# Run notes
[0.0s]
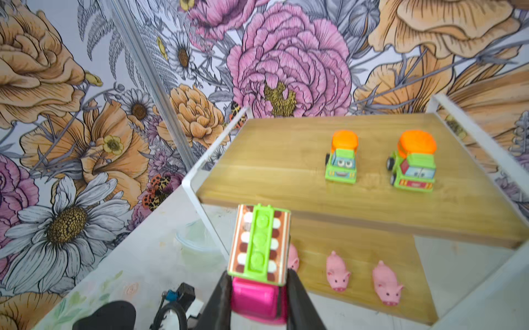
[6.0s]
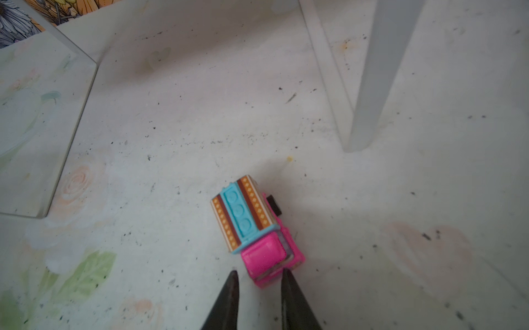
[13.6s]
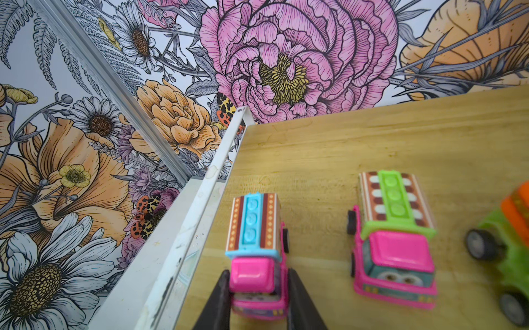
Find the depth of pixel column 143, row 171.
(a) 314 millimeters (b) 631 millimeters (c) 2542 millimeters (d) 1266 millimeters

b

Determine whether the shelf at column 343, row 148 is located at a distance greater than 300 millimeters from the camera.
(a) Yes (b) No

b

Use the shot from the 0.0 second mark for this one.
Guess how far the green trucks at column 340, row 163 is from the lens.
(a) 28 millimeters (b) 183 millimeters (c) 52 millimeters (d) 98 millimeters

b

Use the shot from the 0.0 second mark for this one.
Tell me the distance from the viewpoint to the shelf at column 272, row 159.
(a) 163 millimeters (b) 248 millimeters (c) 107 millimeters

b

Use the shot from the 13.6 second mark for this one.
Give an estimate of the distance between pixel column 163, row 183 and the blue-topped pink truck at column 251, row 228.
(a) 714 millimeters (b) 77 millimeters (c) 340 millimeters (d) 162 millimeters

a

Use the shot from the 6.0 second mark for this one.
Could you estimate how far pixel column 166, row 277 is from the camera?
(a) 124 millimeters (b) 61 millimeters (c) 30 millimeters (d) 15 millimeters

a

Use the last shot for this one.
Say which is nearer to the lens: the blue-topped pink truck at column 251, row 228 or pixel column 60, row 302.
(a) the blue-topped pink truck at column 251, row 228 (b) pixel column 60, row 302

a

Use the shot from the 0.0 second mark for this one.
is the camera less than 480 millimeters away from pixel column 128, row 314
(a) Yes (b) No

a

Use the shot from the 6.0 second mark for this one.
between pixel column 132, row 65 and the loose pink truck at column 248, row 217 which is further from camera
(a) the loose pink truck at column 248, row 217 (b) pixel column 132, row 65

b

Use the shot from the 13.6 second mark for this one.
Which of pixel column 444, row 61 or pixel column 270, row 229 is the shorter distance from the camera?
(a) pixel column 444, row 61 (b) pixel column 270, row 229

b

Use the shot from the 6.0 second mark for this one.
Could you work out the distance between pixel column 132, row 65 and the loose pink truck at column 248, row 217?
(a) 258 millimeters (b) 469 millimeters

a

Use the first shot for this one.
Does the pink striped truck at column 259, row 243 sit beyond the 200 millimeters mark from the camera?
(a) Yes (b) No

b

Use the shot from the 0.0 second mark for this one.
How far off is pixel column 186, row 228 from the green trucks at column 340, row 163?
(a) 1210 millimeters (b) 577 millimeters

b

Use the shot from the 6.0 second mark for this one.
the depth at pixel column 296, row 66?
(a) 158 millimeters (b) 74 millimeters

a

